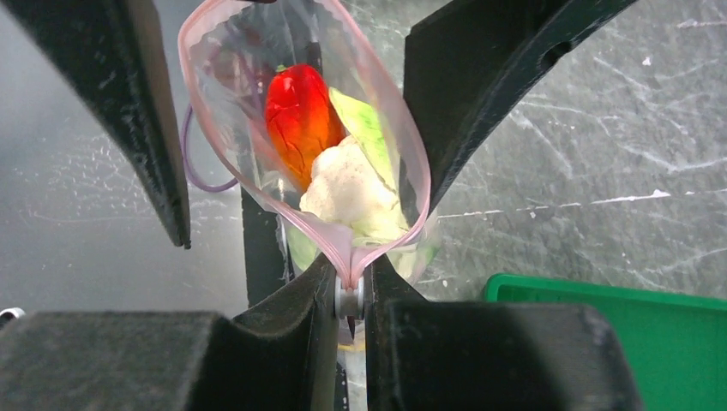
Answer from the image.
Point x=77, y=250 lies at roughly 49.5cm from the camera.
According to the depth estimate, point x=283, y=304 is 8.3cm from the camera.
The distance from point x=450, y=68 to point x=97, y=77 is 9.6cm.
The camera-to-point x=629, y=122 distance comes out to 48.2cm.
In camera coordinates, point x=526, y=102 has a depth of 49.1cm.
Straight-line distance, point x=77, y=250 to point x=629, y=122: 75.3cm.
